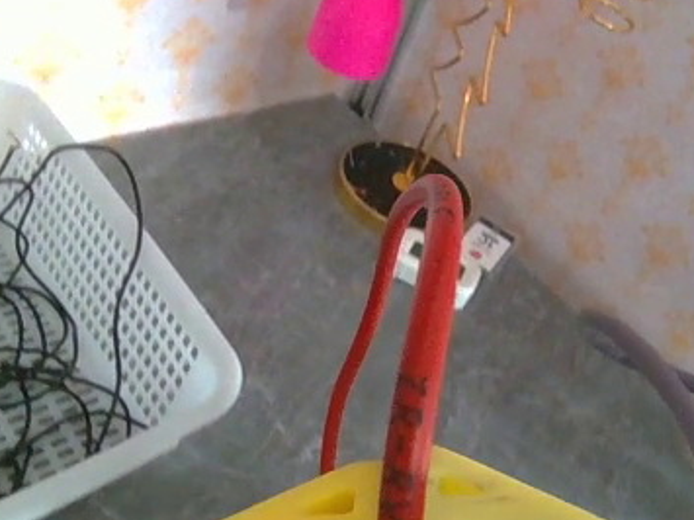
1. Range to the spot at pixel [264, 65]?
about 33.5 in
2. Say whether the spot at pixel [274, 433] is located less than 40 in from the camera that shot this.
yes
3. Which sits further from the lens, the spot at pixel [460, 153] or the spot at pixel [67, 350]?
the spot at pixel [460, 153]
4. Quick one: the spot at pixel [679, 352] or the spot at pixel [77, 393], which is farther out from the camera?
the spot at pixel [679, 352]
